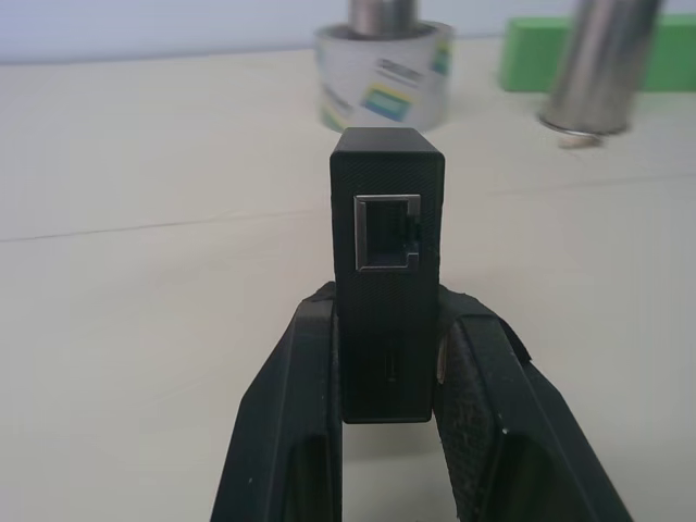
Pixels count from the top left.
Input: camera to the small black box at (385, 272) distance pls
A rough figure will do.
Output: Approximately 3 in
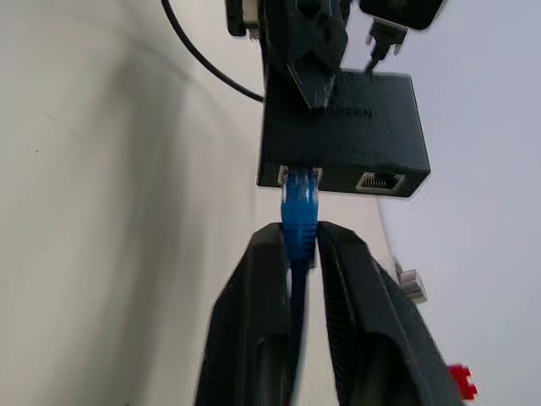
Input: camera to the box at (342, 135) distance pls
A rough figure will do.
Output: Approximately 4 in
